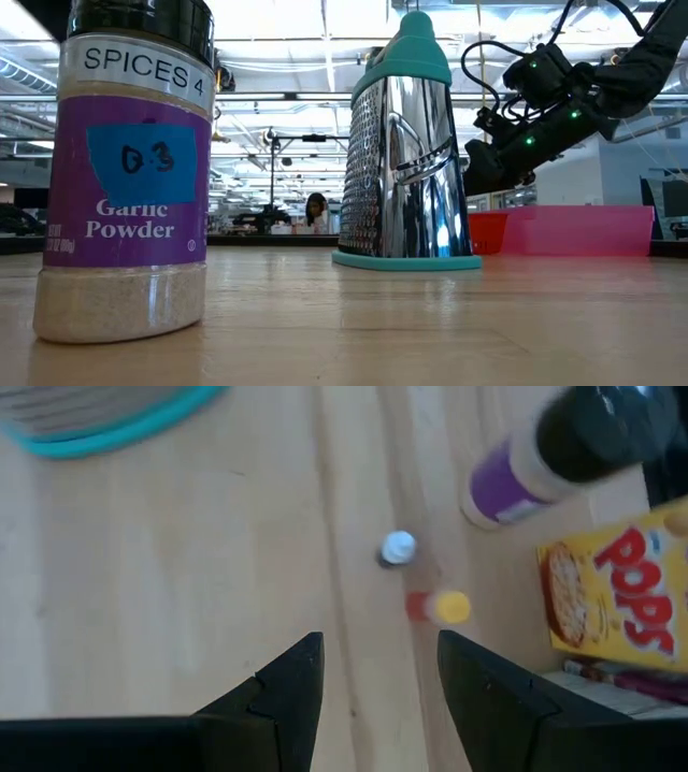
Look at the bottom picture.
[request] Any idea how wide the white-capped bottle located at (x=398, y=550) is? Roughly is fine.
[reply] approx. 22mm
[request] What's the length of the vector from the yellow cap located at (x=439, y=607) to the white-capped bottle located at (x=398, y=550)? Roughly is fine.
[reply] approx. 42mm
